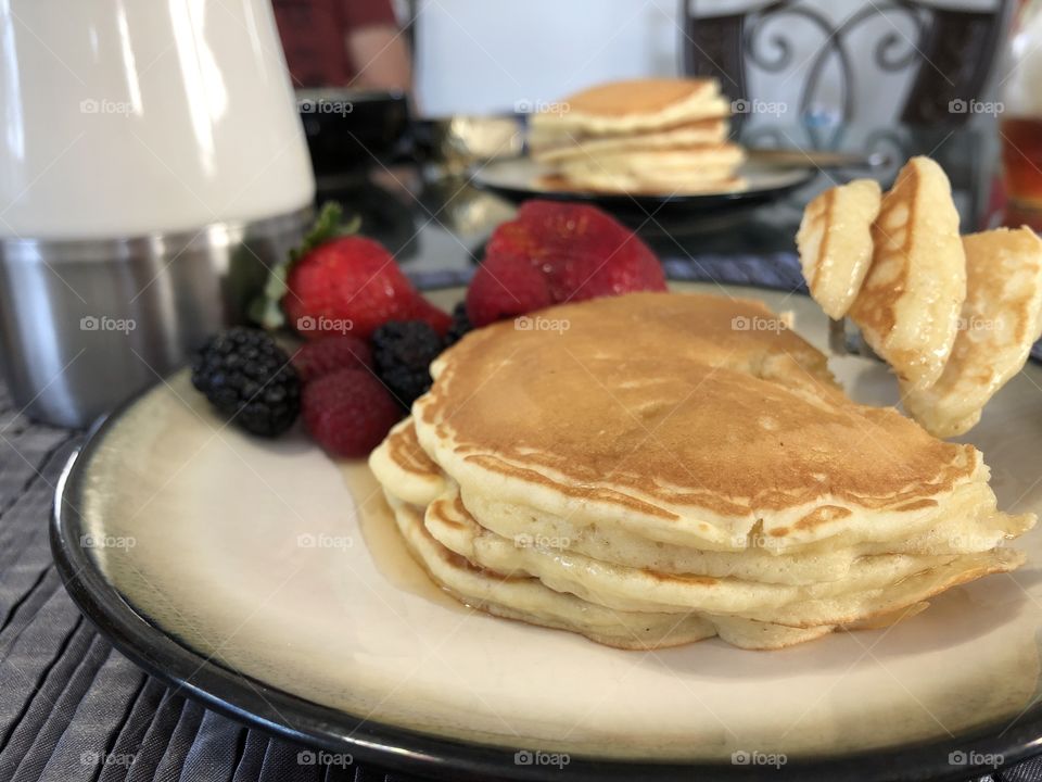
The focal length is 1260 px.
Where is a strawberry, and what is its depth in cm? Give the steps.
Pixel: (558, 262)
Opposite edges: (471, 281), (647, 247)
Size in pixels = √((647 - 471)² + (281 - 247)²) = 179 px
Physical size ≈ 4.3 cm
Distance = focal length × physical size / size in pixels = 1260 × 4.3 / 179 = 30.3 cm
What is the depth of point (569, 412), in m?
0.230
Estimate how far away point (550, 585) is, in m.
0.216
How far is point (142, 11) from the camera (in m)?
0.280
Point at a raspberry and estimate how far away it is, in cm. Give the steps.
Pixel: (348, 412)
Opposite edges: (303, 402), (396, 421)
Size in pixels = √((396 - 303)² + (421 - 402)²) = 95 px
Physical size ≈ 2.1 cm
Distance = focal length × physical size / size in pixels = 1260 × 2.1 / 95 = 27.9 cm
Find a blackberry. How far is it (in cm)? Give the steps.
Pixel: (249, 380)
Opposite edges: (206, 340), (292, 423)
Size in pixels = √((292 - 206)² + (423 - 340)²) = 120 px
Physical size ≈ 2.6 cm
Distance = focal length × physical size / size in pixels = 1260 × 2.6 / 120 = 27.3 cm
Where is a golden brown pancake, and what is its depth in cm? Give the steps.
Pixel: (678, 428)
Opposite edges: (435, 385), (978, 476)
Size in pixels = √((978 - 435)² + (476 - 385)²) = 551 px
Physical size ≈ 9.9 cm
Distance = focal length × physical size / size in pixels = 1260 × 9.9 / 551 = 22.6 cm
